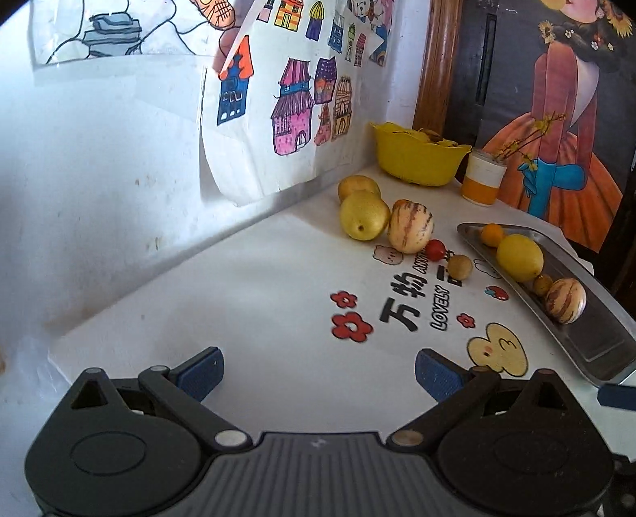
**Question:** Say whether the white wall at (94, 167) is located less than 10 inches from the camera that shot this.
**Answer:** yes

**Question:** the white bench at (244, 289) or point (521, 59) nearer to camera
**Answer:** the white bench at (244, 289)

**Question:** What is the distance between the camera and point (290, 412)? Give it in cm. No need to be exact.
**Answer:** 14 centimeters

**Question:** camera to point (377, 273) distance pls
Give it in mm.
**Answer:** 276 millimeters

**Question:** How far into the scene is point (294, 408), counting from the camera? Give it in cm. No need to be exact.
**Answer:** 15 centimeters

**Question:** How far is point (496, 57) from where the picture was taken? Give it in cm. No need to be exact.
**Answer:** 63 centimeters

